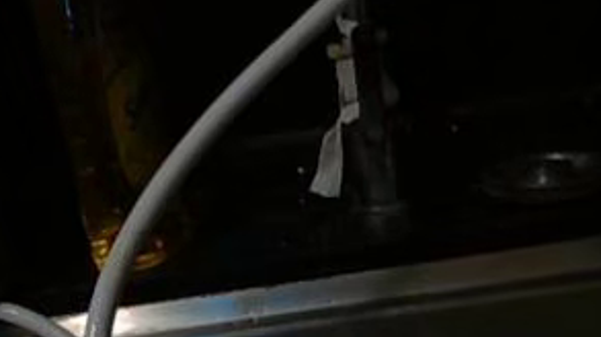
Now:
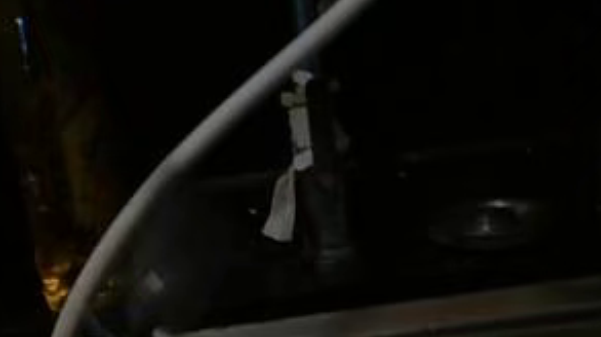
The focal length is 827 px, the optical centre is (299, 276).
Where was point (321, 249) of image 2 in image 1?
[370, 205]
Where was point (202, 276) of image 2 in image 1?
[250, 235]
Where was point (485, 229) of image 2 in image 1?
[541, 181]
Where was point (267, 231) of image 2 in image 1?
[315, 187]
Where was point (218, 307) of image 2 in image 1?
[266, 265]
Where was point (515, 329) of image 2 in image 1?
[573, 284]
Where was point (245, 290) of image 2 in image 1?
[293, 249]
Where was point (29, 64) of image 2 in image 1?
[72, 22]
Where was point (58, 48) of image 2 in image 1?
[100, 4]
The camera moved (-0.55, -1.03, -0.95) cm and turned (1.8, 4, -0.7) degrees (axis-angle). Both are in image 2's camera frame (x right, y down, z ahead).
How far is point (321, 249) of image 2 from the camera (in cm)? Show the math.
In image 1: (370, 205)
Lens distortion: small
Corrected for the turn = (370, 205) rotated by (-1.8, -4, 0.7) degrees = (313, 232)
Parallax in y = 232 - 249 = -17 px
Pixels from centre = 232 - 276 = -44 px
Depth = (focal length * move down - pixels from centre * move ahead) / parallax = (827 * (-1.03) - (-44) * (-0.95)) / (-17) = (-851.81 - 41.8) / (-17) = -893.61 / (-17) = 52.6 cm
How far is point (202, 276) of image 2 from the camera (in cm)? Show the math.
In image 1: (250, 235)
Lens distortion: small
Corrected for the turn = (250, 235) rotated by (-1.8, -4, 0.7) degrees = (192, 260)
Parallax in y = 260 - 276 = -16 px
Pixels from centre = 260 - 276 = -16 px
Depth = (focal length * move down - pixels from centre * move ahead) / parallax = (827 * (-1.03) - (-16) * (-0.95)) / (-16) = (-851.81 - 15.2) / (-16) = -867.01 / (-16) = 54.2 cm
